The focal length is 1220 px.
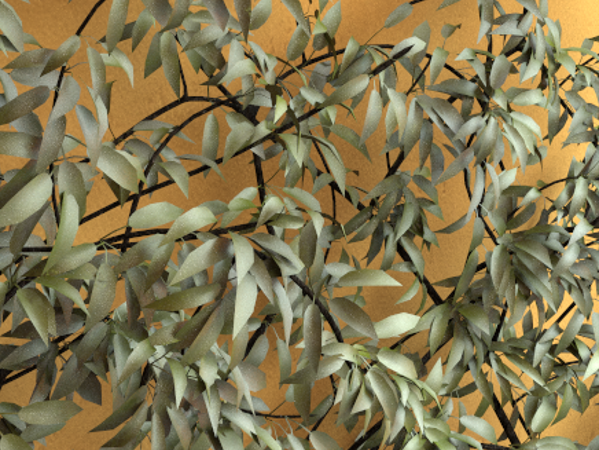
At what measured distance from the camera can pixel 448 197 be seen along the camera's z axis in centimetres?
206

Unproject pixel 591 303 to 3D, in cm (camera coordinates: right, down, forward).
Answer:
(46, 12, 192)

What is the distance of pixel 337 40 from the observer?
1.90 metres

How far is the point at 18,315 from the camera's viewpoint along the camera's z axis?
4.21ft

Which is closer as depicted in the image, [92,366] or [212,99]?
[92,366]

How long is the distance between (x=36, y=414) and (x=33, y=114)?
39 centimetres

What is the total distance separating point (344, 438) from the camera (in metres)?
2.01

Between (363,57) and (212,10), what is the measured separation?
553mm

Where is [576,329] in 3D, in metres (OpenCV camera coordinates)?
(0.43, 0.16, 1.91)

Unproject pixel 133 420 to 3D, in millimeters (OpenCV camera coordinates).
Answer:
(-167, 196, 1253)

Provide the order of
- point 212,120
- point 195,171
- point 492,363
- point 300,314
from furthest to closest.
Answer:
point 492,363 > point 300,314 > point 212,120 > point 195,171

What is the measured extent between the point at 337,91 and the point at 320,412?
620mm

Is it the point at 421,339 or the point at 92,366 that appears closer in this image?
the point at 92,366

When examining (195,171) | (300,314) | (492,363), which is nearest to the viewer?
(195,171)

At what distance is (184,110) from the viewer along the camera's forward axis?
1.78m

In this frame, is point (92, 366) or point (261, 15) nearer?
point (92, 366)

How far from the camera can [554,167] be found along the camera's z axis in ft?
7.15

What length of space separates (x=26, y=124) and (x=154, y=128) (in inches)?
6.0

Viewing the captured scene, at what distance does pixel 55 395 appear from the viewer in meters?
1.38

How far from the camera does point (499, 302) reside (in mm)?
1873

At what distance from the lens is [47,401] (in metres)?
1.27

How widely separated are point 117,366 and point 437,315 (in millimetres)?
586

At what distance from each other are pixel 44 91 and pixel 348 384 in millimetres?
497
